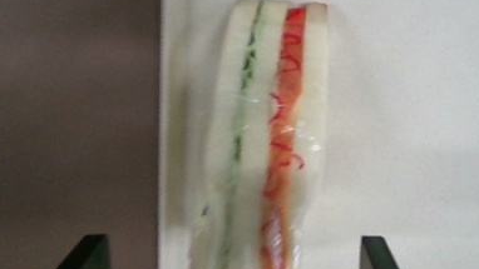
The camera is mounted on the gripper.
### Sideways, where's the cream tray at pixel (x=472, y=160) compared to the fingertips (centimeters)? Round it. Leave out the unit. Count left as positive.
-12

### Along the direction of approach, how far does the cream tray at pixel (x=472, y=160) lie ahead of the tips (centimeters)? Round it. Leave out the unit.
11

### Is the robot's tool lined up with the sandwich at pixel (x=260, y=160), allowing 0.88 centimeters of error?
No

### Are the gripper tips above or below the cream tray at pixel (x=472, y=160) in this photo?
Below

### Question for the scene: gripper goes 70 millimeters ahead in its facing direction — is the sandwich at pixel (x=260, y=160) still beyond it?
No

